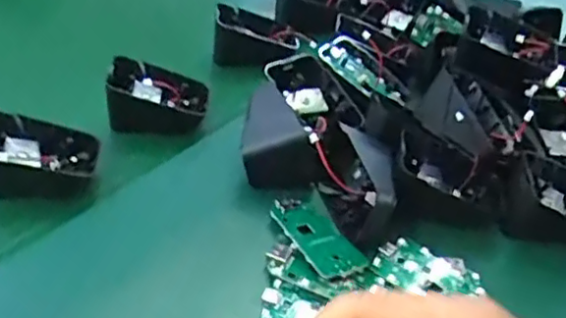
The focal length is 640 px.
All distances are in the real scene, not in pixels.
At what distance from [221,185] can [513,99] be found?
0.209 meters

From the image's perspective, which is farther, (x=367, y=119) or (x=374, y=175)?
(x=367, y=119)

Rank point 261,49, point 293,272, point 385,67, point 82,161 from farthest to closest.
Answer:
point 261,49 → point 385,67 → point 82,161 → point 293,272

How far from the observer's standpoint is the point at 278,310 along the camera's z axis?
0.322 meters

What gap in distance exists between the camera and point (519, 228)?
376mm

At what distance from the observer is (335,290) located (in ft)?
1.085

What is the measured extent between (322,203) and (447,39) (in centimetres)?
18.8

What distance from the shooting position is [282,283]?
0.333m

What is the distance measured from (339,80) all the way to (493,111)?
0.104 meters

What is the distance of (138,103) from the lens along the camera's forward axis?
1.392 ft

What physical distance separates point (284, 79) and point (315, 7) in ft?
0.512

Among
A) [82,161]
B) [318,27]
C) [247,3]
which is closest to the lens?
[82,161]

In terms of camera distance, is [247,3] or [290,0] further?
[247,3]

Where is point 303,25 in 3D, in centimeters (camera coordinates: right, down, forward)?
(1.9, -12.5, 59.4)

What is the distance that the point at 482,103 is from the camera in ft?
1.358

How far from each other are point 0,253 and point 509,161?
316 millimetres

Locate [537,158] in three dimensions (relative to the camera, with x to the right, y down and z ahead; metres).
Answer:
(0.151, 0.000, 0.379)

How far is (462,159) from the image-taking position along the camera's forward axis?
1.291 ft

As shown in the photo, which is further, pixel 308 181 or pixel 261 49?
pixel 261 49

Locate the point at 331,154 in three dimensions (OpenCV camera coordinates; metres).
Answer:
(0.030, -0.003, 0.390)

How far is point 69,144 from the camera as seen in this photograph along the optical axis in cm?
39.5

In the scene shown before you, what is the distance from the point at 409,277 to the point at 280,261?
70 mm

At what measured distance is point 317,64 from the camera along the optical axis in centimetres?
43.9
